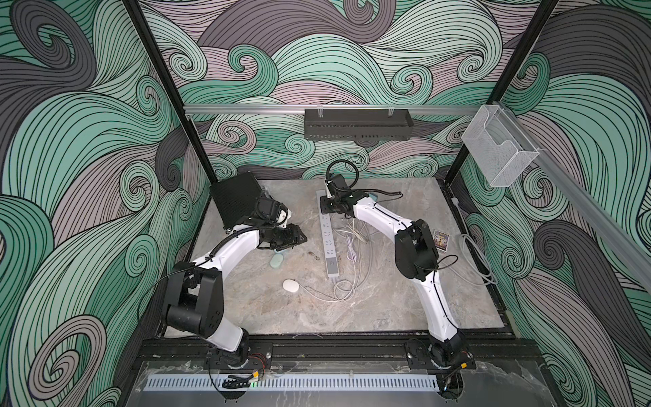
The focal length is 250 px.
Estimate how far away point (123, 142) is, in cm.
70.6
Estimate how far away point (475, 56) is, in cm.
83.8
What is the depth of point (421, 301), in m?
0.649
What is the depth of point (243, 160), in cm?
117.8
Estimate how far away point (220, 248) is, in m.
0.530
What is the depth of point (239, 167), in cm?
121.2
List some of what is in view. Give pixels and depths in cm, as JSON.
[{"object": "grey cable right edge", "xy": [476, 265], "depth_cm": 96.1}, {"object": "white earbud case", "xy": [291, 285], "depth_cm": 87.6}, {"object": "white slotted cable duct", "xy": [154, 384], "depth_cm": 70.7}, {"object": "black base rail", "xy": [458, 355], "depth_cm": 69.0}, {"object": "lavender coiled cable", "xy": [351, 253], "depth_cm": 95.5}]
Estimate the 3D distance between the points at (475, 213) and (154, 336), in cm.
132.0
